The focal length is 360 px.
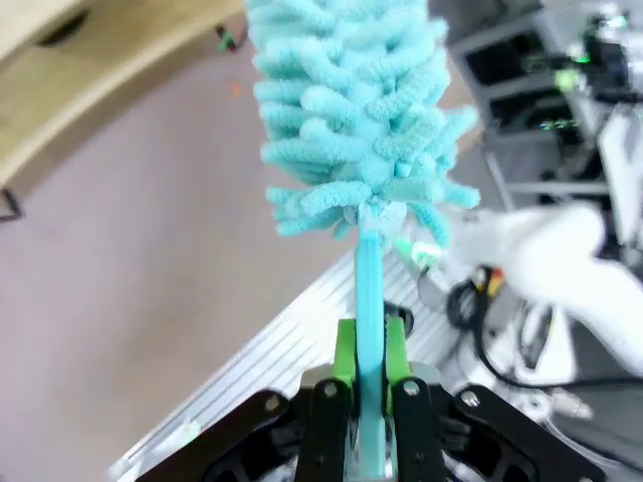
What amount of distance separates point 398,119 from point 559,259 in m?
0.511

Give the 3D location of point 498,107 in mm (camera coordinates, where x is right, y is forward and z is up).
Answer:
(1033, 1867, 813)

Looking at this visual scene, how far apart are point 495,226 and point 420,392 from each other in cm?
63.3

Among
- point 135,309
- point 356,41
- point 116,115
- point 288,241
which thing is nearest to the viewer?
point 356,41

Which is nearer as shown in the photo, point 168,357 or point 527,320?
point 168,357

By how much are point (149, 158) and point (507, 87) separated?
1.723 metres

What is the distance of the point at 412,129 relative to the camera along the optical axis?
0.122 meters

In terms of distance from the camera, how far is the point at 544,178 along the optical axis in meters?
2.295

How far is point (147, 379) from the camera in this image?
0.485 metres

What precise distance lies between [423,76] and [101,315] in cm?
50.8

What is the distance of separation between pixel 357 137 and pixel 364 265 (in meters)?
0.047

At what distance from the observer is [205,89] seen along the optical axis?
479 mm

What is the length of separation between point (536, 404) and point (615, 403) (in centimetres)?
151.5

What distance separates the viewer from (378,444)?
117mm

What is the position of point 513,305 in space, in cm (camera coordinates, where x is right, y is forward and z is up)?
(54.2, 93.1, -16.9)

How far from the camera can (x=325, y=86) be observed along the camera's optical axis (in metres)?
0.120

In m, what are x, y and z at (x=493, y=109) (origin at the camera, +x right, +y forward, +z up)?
(0.996, 1.867, 0.795)

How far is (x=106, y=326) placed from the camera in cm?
45.3

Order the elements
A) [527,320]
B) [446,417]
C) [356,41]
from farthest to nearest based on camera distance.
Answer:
1. [527,320]
2. [356,41]
3. [446,417]

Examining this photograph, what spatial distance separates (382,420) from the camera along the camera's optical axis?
120mm

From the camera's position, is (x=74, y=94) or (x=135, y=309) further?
(x=135, y=309)

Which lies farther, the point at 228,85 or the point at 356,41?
the point at 228,85

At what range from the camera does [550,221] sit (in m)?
0.546
